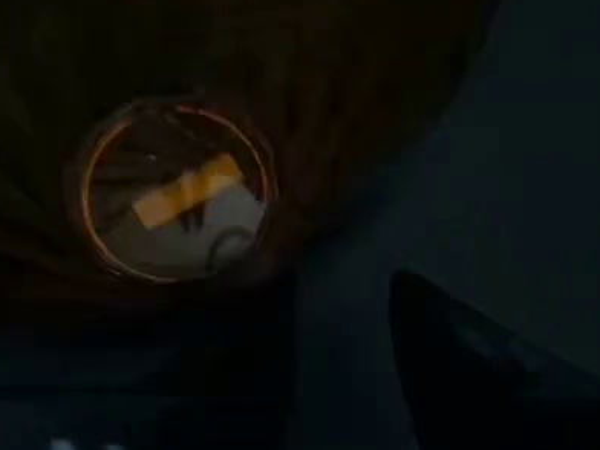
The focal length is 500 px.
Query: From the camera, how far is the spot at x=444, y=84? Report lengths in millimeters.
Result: about 162 millimeters
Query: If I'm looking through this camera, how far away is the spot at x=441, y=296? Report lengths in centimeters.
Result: about 9.1 centimeters
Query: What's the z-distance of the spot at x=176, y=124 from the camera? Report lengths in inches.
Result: about 5.8 inches
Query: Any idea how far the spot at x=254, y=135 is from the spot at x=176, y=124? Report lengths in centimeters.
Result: about 2.3 centimeters
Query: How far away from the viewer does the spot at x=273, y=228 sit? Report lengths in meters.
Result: about 0.145 meters
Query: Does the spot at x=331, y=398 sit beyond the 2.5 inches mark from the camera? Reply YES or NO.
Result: YES
